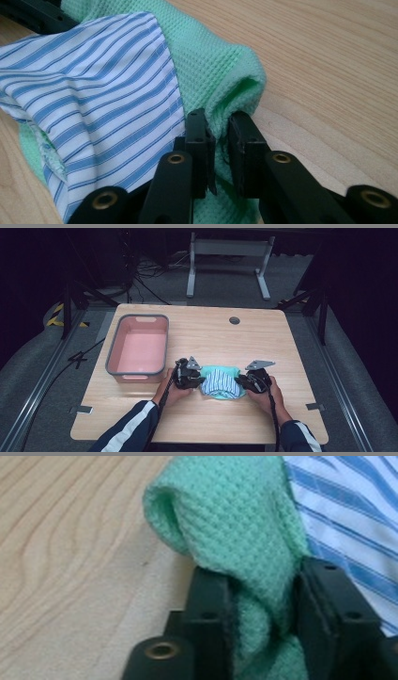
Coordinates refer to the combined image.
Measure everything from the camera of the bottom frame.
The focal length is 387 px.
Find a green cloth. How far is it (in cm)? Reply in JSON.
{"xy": [258, 554], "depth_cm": 9.5}
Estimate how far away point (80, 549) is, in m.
0.120
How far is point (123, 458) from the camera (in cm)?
13.7
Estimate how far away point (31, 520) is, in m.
0.124
